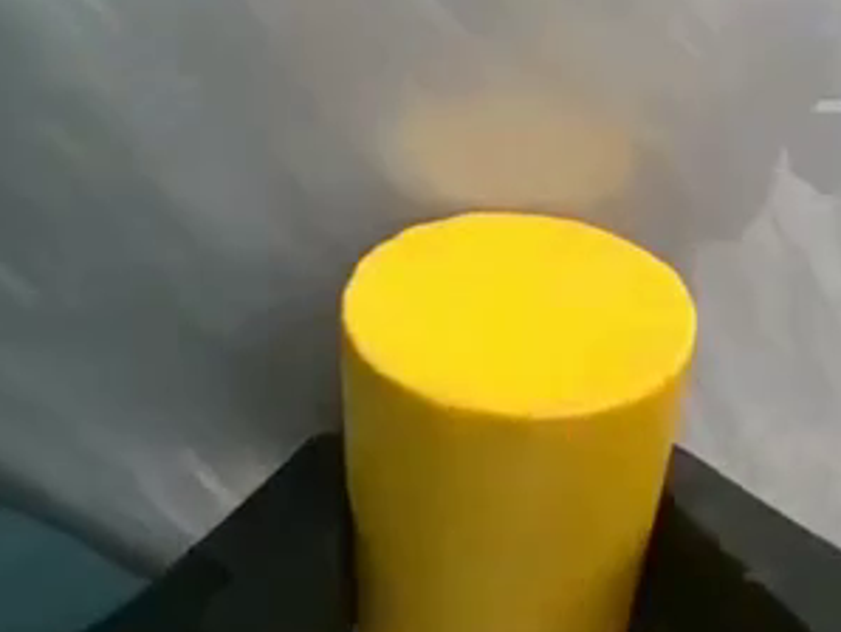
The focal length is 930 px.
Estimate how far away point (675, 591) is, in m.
0.085
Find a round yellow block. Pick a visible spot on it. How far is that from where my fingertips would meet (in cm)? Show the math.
Where the fingertips would meet: at (493, 480), depth ≈ 10.9 cm
Round yellow block: at (520, 323), depth ≈ 7.9 cm
Ahead = object depth - fingertip depth = 7.9 - 10.9 = -3.0 cm
Right of the fingertips ≈ -0.1 cm
Down from the fingertips ≈ -1.8 cm
Distance = √(ahead² + right² + down²) = √((-3.0)² + (-0.1)² + (-1.8)²) = 3.5 cm
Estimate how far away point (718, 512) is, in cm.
8.2
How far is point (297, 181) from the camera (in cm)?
9.6
